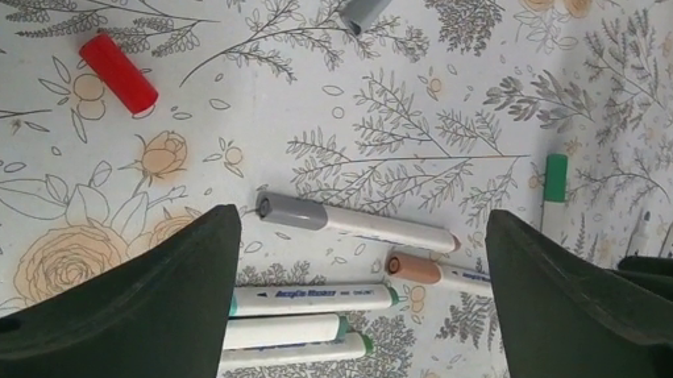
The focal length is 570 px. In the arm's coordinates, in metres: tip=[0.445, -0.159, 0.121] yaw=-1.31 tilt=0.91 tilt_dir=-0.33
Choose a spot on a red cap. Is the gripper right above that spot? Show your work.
Red cap: pixel (102, 53)
Where the gripper would land: (211, 157)
Offset right in the picture: about -0.041 m
Offset up in the picture: about 0.044 m
Picture right, in the arm's axes = (cos(yaw), sin(yaw)) = (cos(-1.31), sin(-1.31)) = (0.258, -0.966)
Picture up, in the arm's axes = (-sin(yaw), cos(yaw)) = (0.966, 0.258)
Move = offset right * picture right + offset up * picture up = -0.041 * (0.258, -0.966) + 0.044 * (0.966, 0.258) = (0.032, 0.051) m
Goal = tip + move = (0.445, -0.159) + (0.032, 0.051) = (0.477, -0.108) m
Length of the move = sqrt(0.032^2 + 0.051^2) = 0.060 m
Lined up (within 0.02 m)? 0.060 >= 0.02, so no
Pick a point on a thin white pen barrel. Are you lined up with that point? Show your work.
Thin white pen barrel: pixel (373, 227)
Where the gripper would land: (211, 157)
Offset right in the picture: about 0.080 m
Offset up in the picture: about -0.043 m
Picture right, in the arm's axes = (cos(yaw), sin(yaw)) = (cos(-1.31), sin(-1.31)) = (0.258, -0.966)
Picture up, in the arm's axes = (-sin(yaw), cos(yaw)) = (0.966, 0.258)
Move = offset right * picture right + offset up * picture up = 0.080 * (0.258, -0.966) + (-0.043) * (0.966, 0.258) = (-0.021, -0.088) m
Goal = tip + move = (0.445, -0.159) + (-0.021, -0.088) = (0.424, -0.247) m
Length of the move = sqrt((-0.021)^2 + (-0.088)^2) = 0.090 m
Lined up (within 0.02 m)? 0.090 >= 0.02, so no
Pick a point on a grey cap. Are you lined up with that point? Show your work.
Grey cap: pixel (361, 11)
Where the gripper would land: (211, 157)
Offset right in the picture: about 0.071 m
Offset up in the picture: about 0.064 m
Picture right, in the arm's axes = (cos(yaw), sin(yaw)) = (cos(-1.31), sin(-1.31)) = (0.258, -0.966)
Picture up, in the arm's axes = (-sin(yaw), cos(yaw)) = (0.966, 0.258)
Move = offset right * picture right + offset up * picture up = 0.071 * (0.258, -0.966) + 0.064 * (0.966, 0.258) = (0.080, -0.052) m
Goal = tip + move = (0.445, -0.159) + (0.080, -0.052) = (0.525, -0.211) m
Length of the move = sqrt(0.080^2 + (-0.052)^2) = 0.095 m
Lined up (within 0.02 m)? 0.095 >= 0.02, so no
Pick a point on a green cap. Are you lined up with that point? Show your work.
Green cap: pixel (555, 161)
Where the gripper would land: (211, 157)
Offset right in the picture: about 0.225 m
Offset up in the picture: about -0.024 m
Picture right, in the arm's axes = (cos(yaw), sin(yaw)) = (cos(-1.31), sin(-1.31)) = (0.258, -0.966)
Picture up, in the arm's axes = (-sin(yaw), cos(yaw)) = (0.966, 0.258)
Move = offset right * picture right + offset up * picture up = 0.225 * (0.258, -0.966) + (-0.024) * (0.966, 0.258) = (0.035, -0.224) m
Goal = tip + move = (0.445, -0.159) + (0.035, -0.224) = (0.480, -0.383) m
Length of the move = sqrt(0.035^2 + (-0.224)^2) = 0.227 m
Lined up (within 0.02 m)? 0.227 >= 0.02, so no
